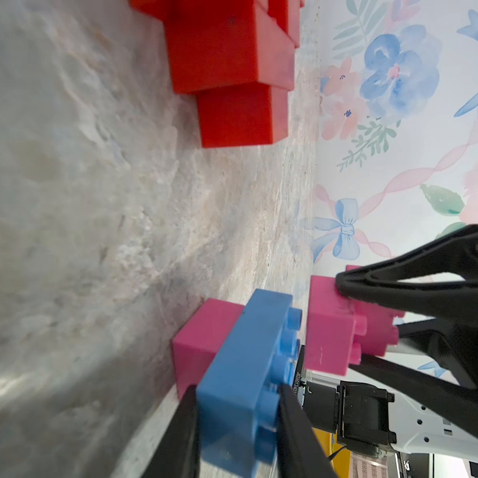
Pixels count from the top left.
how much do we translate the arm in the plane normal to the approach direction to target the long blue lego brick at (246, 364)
right: 0.3cm, up: 1.5cm
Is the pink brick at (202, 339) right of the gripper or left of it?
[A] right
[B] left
B
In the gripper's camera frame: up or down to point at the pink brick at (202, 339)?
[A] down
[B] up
B
